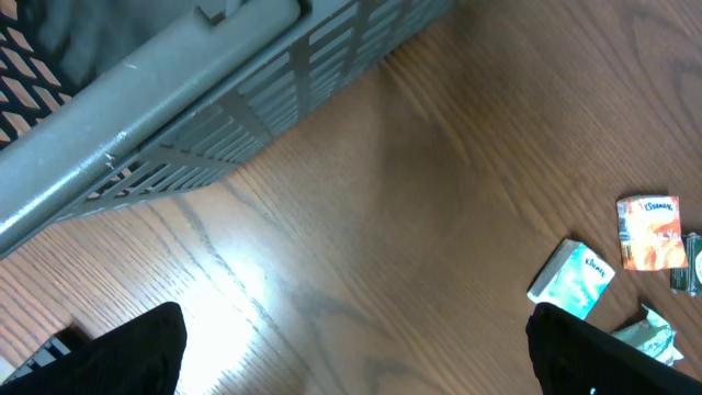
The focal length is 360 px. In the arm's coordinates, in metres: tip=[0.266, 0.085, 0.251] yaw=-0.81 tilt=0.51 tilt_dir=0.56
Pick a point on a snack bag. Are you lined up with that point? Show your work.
Snack bag: pixel (649, 213)
Going straight down, the gripper lands at: (323, 243)
Offset right in the image ≈ 0.325 m
Offset up in the image ≈ 0.033 m
Image right, in the arm's axes = (cos(yaw), sin(yaw)) = (cos(-0.81), sin(-0.81)) = (0.689, -0.724)
Image up, in the arm's axes = (-sin(yaw), cos(yaw)) = (0.724, 0.689)
Move = offset right × image right + offset up × image up = 0.325 × (0.689, -0.724) + 0.033 × (0.724, 0.689) = (0.248, -0.213) m
New position = tip + move = (0.266, 0.085) + (0.248, -0.213) = (0.514, -0.128) m
Length of the move = √(0.248² + (-0.213)²) = 0.327 m
Lined up (within 0.02 m)? 0.327 ≥ 0.02, so no
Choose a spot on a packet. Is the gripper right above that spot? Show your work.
Packet: pixel (649, 335)
Going straight down, the gripper lands at: (323, 243)
Offset right in the image ≈ 0.329 m
Offset up in the image ≈ -0.090 m
Image right, in the arm's axes = (cos(yaw), sin(yaw)) = (cos(-0.81), sin(-0.81)) = (0.689, -0.724)
Image up, in the arm's axes = (-sin(yaw), cos(yaw)) = (0.724, 0.689)
Move = offset right × image right + offset up × image up = 0.329 × (0.689, -0.724) + (-0.090) × (0.724, 0.689) = (0.162, -0.300) m
New position = tip + move = (0.266, 0.085) + (0.162, -0.300) = (0.428, -0.215) m
Length of the move = √(0.162² + (-0.300)²) = 0.341 m
Lined up (within 0.02 m)? 0.341 ≥ 0.02, so no
